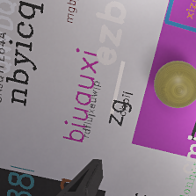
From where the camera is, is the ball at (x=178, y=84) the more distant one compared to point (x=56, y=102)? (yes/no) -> No.
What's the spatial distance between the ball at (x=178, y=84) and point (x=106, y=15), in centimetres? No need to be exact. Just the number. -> 9
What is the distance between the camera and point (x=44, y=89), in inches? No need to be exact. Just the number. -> 10
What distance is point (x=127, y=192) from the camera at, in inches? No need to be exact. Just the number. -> 10
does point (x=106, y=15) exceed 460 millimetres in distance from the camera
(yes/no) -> No.
